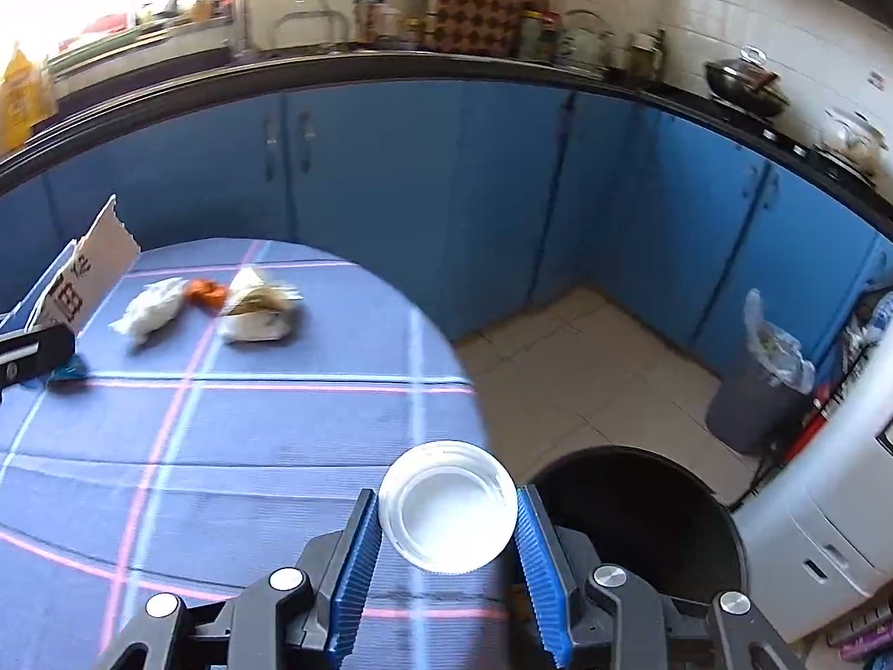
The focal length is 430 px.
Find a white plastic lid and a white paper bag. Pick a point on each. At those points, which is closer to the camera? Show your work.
White plastic lid: pixel (446, 517), depth ≈ 12.8 cm
White paper bag: pixel (257, 314), depth ≈ 30.3 cm
Compare the depths: 12.8 < 30.3
Answer: white plastic lid
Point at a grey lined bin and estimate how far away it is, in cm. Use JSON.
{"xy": [761, 390], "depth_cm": 90.0}
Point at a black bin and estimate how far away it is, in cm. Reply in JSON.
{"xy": [643, 529], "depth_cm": 39.4}
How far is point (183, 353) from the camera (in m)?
0.295
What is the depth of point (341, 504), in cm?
22.6
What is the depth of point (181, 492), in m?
0.216
